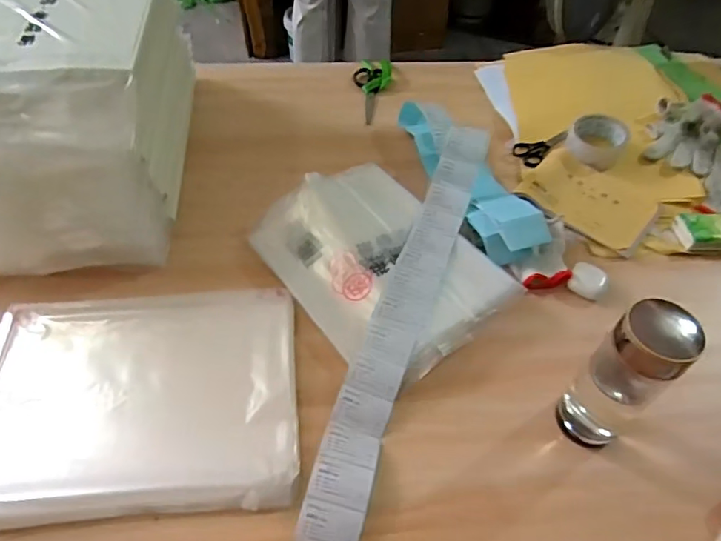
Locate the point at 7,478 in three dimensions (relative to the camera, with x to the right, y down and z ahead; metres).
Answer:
(-0.348, 0.205, 0.508)

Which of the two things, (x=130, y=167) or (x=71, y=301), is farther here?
(x=71, y=301)

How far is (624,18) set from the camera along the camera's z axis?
3.608 feet

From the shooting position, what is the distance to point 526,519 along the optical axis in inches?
20.20

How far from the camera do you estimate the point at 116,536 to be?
48.9 cm

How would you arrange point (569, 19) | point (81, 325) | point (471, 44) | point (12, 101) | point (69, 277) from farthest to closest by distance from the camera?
point (471, 44) > point (569, 19) > point (69, 277) > point (81, 325) > point (12, 101)

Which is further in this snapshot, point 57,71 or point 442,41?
point 442,41

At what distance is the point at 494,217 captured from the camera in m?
0.690

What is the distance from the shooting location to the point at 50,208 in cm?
59.1

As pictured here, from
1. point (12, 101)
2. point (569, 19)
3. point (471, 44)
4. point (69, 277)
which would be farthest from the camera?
point (471, 44)

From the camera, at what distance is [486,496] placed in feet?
1.736

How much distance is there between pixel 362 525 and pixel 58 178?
48.2 centimetres

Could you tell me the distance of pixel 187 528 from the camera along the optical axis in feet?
1.611

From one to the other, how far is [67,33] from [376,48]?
167.5cm

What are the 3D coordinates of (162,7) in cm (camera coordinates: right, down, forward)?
(-28.7, -38.1, 74.7)

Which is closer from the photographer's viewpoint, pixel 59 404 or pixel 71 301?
pixel 59 404

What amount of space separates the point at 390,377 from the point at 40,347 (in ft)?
1.328

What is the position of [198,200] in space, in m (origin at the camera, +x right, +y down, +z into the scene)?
(-0.241, -0.104, 0.766)

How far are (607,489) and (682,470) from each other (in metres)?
0.095

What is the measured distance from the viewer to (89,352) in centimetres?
59.9

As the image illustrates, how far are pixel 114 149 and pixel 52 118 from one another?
68mm

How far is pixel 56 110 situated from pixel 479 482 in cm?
58.9

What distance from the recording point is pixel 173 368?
1.915 ft
